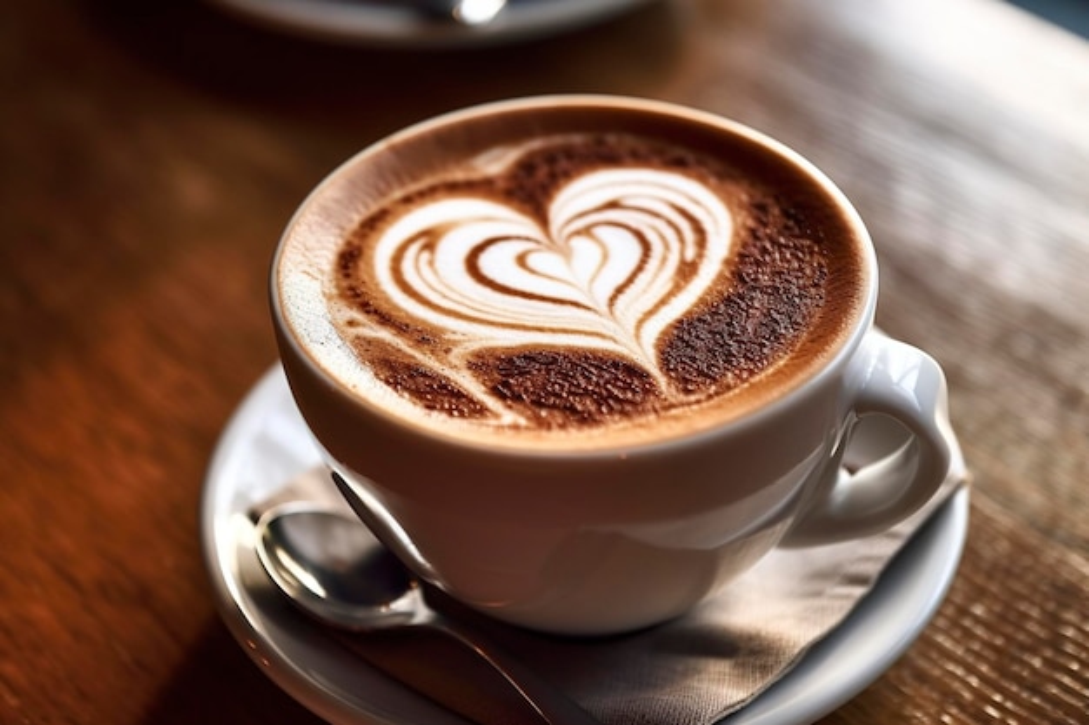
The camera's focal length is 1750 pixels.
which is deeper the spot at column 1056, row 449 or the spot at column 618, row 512 The spot at column 1056, row 449.
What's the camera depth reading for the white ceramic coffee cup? About 0.289 m.
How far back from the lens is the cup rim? About 0.286 m.
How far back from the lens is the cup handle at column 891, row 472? About 0.331 m.
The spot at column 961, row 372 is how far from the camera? About 0.402 m.
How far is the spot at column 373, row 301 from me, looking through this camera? About 0.333 m.
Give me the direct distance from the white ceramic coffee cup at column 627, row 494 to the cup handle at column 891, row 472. About 0.067 m.
